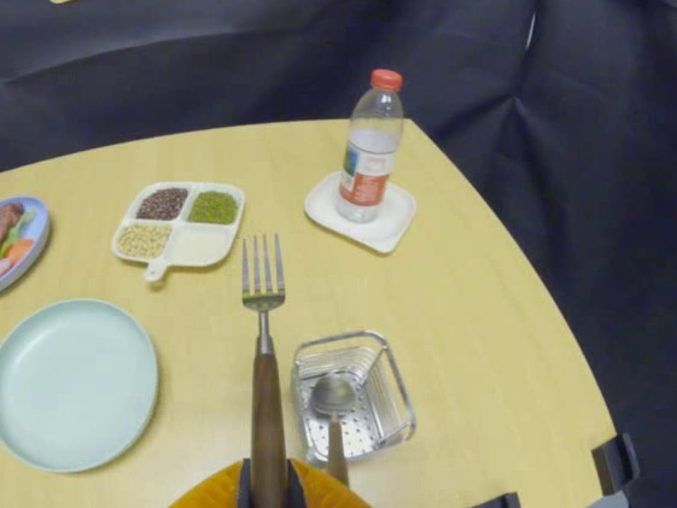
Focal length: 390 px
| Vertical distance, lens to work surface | 35.5 cm. |
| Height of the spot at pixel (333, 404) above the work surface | 2.0 cm. |
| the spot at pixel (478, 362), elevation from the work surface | 0.0 cm. |
